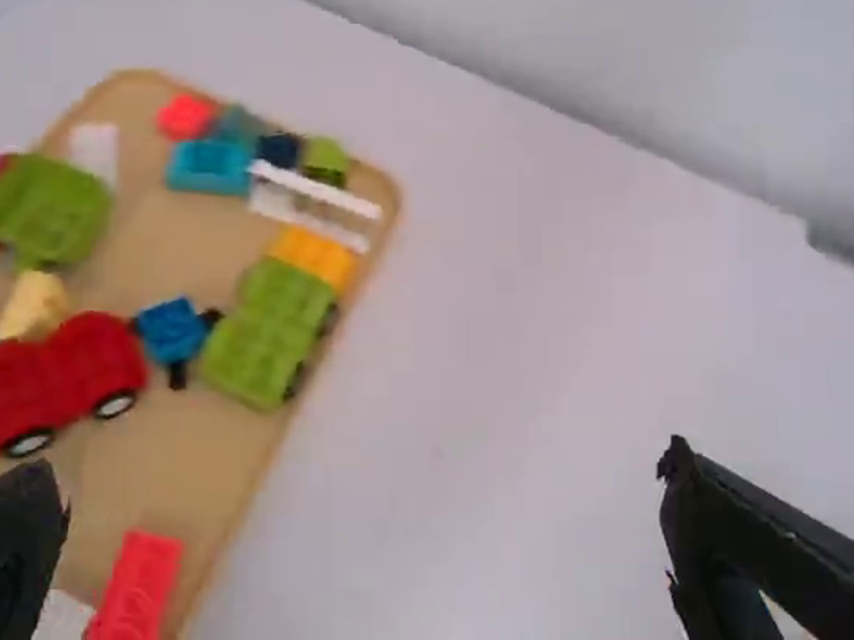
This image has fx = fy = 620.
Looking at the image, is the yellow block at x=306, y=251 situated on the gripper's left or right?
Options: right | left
left
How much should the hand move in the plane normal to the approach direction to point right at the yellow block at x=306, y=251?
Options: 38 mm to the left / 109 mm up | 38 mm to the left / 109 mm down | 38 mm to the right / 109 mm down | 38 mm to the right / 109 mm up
38 mm to the left / 109 mm down
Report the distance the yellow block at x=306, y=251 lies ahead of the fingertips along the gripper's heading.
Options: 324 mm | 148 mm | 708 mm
324 mm
